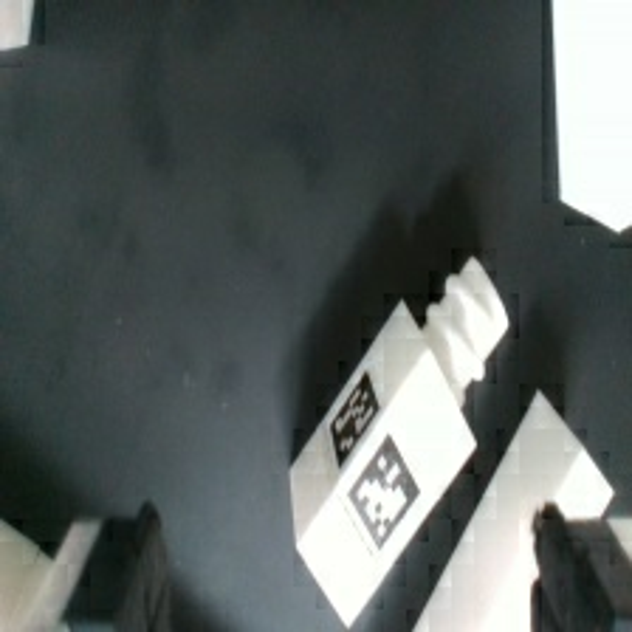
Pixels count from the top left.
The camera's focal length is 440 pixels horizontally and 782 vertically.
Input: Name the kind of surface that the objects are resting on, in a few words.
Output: A smooth, dark grey surface
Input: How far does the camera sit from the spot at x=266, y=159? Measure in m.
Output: Looking through the camera, the spot at x=266, y=159 is about 0.16 meters away.
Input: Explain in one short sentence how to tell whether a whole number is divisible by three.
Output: Add up its digits, and if the sum is divisible by three, so is the number.
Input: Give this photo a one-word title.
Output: Parts
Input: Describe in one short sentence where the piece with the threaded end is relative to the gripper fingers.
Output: It lies between and just beyond the two gripper fingers at the bottom of the photo.
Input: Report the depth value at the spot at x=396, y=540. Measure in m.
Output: Looking through the camera, the spot at x=396, y=540 is about 0.17 meters away.
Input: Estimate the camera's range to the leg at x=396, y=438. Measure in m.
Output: The image puts the leg at x=396, y=438 at a depth of 0.16 meters.
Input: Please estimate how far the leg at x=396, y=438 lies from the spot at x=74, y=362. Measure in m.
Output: The distance of the leg at x=396, y=438 from the spot at x=74, y=362 is about 0.12 meters.
